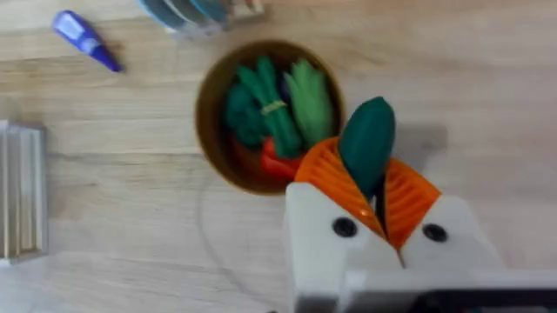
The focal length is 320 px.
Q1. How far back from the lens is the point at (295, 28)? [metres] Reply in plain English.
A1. The point at (295, 28) lies at roughly 0.409 metres from the camera.

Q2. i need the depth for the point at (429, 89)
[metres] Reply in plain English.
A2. From where the picture was taken, the point at (429, 89) is about 0.362 metres away.

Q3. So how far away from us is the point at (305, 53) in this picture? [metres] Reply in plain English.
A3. Measured from the camera, the point at (305, 53) is 0.310 metres away.

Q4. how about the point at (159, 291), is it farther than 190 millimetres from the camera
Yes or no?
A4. yes

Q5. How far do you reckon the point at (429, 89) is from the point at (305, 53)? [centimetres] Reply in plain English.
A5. Measured point to point, the point at (429, 89) and the point at (305, 53) are 15.7 centimetres apart.

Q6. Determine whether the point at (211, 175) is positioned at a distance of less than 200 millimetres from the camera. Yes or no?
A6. no

